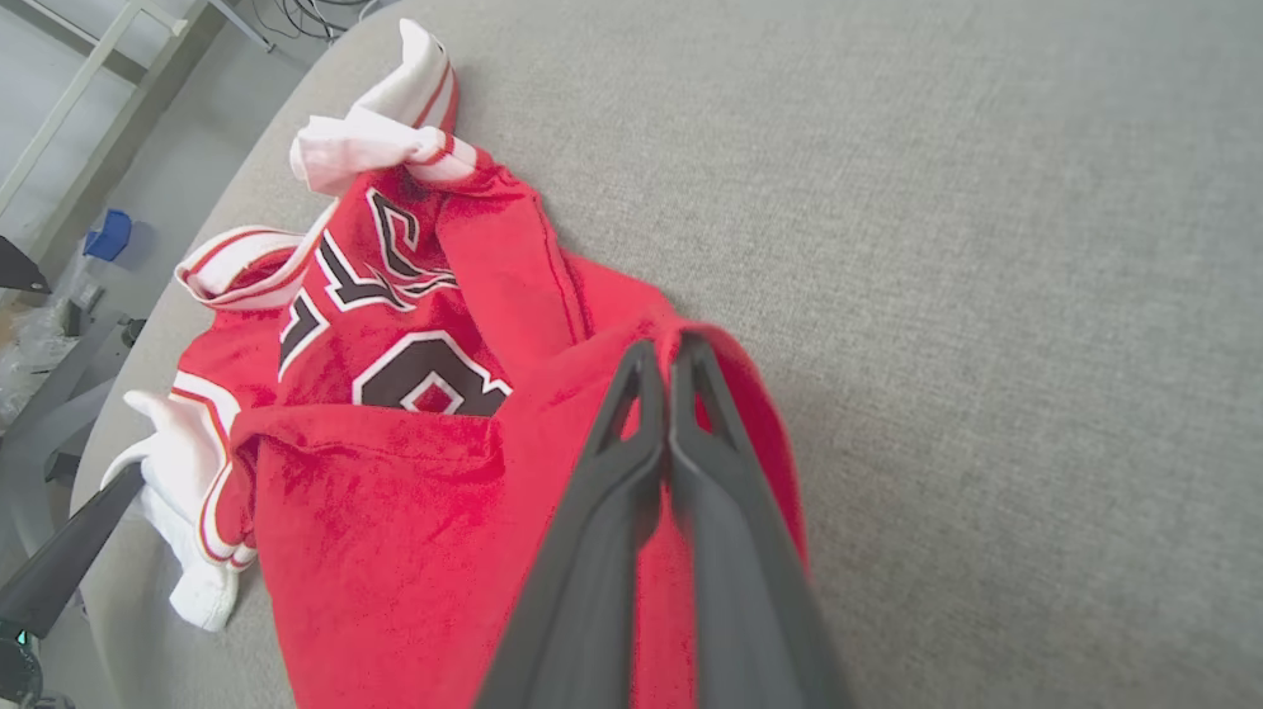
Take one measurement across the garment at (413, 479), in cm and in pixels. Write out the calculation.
True size: about 14.7 cm
Opposite edges: (276, 617), (619, 275)
Size in pixels = sqrt((619 - 276)^2 + (617 - 275)^2) = 484 px
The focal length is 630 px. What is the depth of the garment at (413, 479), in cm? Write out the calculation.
Distance from the camera = focal length * true size / size in pixels = 630 * 14.7 / 484 = 19.1 cm
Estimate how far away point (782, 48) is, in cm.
23.2
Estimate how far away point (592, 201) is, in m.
0.24
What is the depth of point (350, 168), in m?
0.24
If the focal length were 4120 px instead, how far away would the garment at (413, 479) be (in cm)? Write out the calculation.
Distance from the camera = focal length * true size / size in pixels = 4120 * 14.7 / 484 = 125.1 cm
